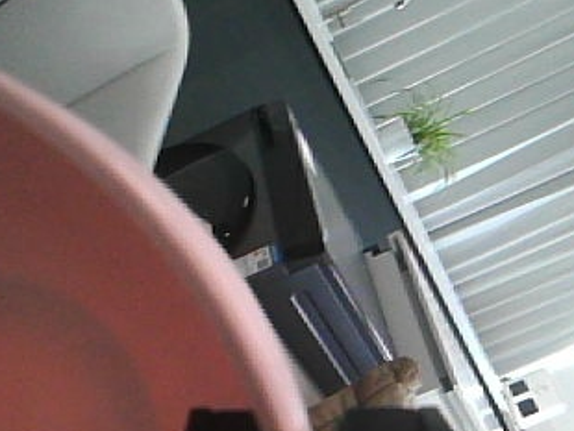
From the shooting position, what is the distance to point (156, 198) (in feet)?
0.346

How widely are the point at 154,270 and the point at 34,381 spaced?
32 millimetres

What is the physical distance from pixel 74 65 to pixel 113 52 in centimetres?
4.7

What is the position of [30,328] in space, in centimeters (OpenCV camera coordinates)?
(-4.1, 1.8, 14.7)

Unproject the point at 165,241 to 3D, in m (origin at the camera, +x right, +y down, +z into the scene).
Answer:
(-0.014, 0.003, 0.104)

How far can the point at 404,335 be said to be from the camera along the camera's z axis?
243.7 cm

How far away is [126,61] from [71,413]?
3.183ft

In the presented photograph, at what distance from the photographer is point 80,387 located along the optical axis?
0.147 metres

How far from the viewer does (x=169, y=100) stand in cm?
112.0

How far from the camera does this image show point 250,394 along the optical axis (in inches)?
3.97

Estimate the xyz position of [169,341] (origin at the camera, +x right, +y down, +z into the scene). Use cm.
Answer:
(-1.8, 1.9, 13.8)

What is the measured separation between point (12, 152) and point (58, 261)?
21 millimetres

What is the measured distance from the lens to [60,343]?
0.147 m

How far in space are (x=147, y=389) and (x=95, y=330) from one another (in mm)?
13

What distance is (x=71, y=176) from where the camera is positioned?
0.129m

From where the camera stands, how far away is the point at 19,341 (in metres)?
0.148

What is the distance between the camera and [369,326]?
6.900ft
